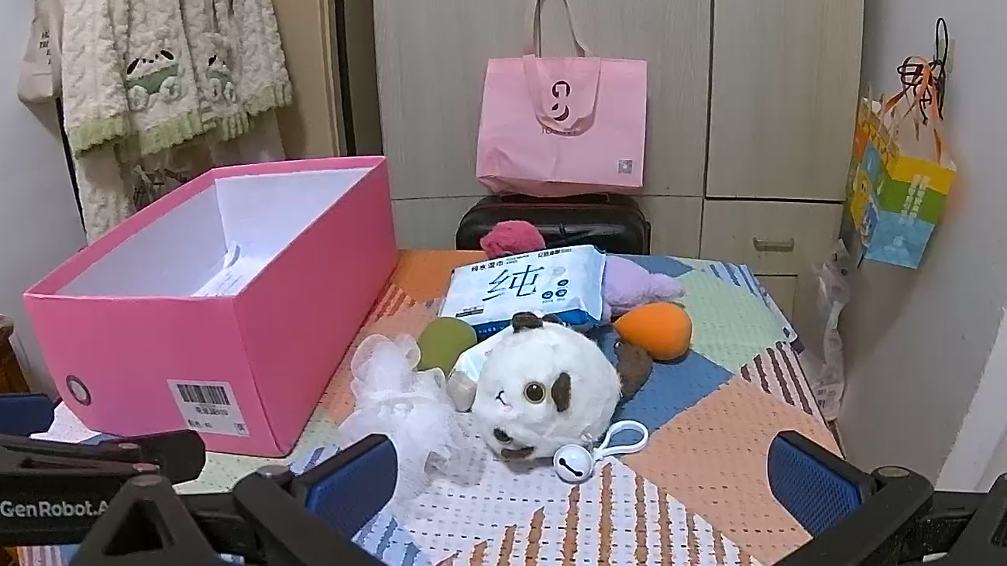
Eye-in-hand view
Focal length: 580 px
A hand reaching in from which edge of the photo is less likely to knock the pink box at pixel 217,312, right or left? Answer in JSON.

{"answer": "right"}

If the robot grabbed at the view's centre and missed the patchwork cloth at pixel 677,518, on which side of the patchwork cloth at pixel 677,518 did that attempt land, left or right? Answer in JSON.

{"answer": "left"}

